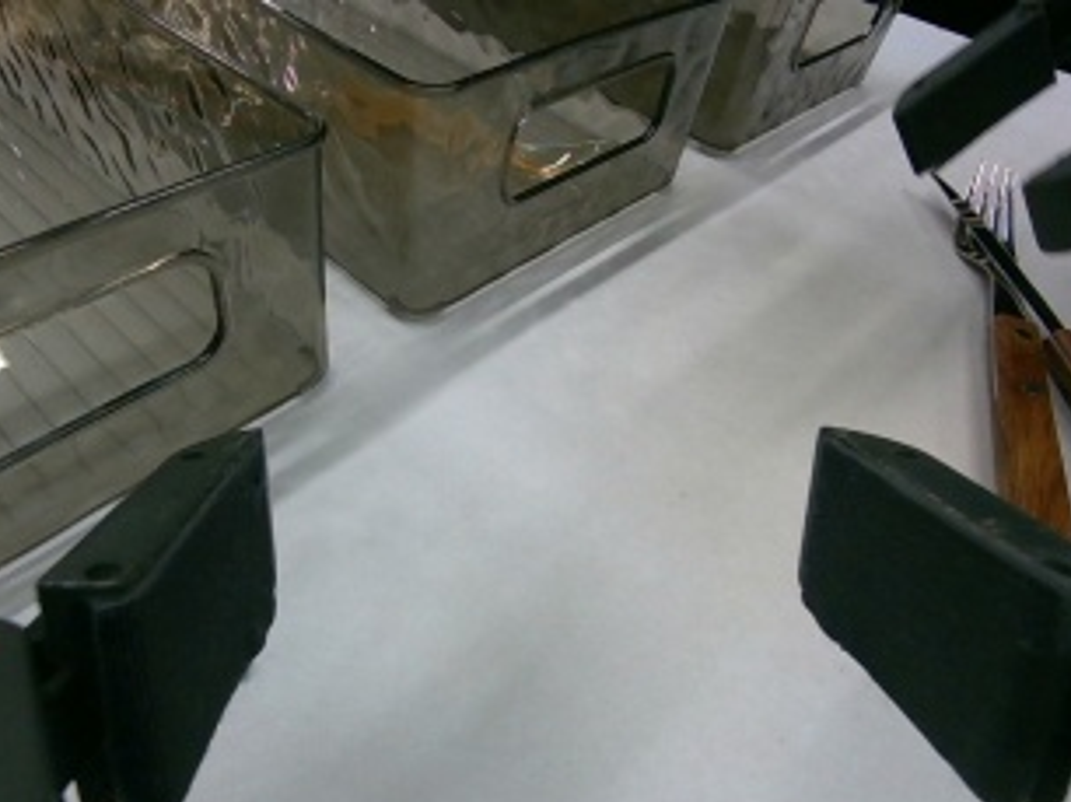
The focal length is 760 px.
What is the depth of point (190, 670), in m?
0.075
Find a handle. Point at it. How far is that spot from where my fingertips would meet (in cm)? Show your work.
Where the fingertips would meet: pixel (544, 471), depth ≈ 11.4 cm
Handle: pixel (1027, 446), depth ≈ 21.9 cm
Ahead = object depth - fingertip depth = 21.9 - 11.4 = 10.5 cm
Right of the fingertips ≈ 14.9 cm
Down from the fingertips ≈ 0.0 cm
Total distance = √(ahead² + right² + down²) = √(10.5² + 14.9² + 0.0²) = 18.2 cm
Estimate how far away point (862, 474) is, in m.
0.076
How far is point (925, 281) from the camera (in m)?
0.291
